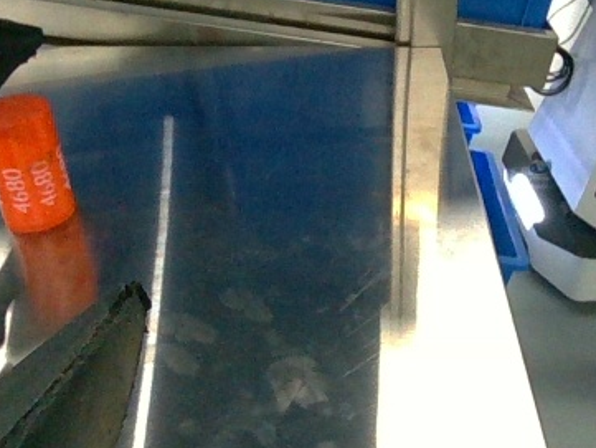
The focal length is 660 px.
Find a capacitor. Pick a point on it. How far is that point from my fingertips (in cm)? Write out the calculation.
Where the fingertips would meet: pixel (406, 303), depth ≈ 10.1 cm
Capacitor: pixel (28, 176), depth ≈ 42.8 cm
Ahead = object depth − fingertip depth = 42.8 − 10.1 = 32.7 cm
Right of the fingertips ≈ -21.5 cm
Down from the fingertips ≈ -0.8 cm
Distance = √(ahead² + right² + down²) = √(32.7² + (-21.5)² + (-0.8)²) = 39.1 cm
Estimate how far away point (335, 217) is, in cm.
47.3
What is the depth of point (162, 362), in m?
0.354
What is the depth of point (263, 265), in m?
0.425
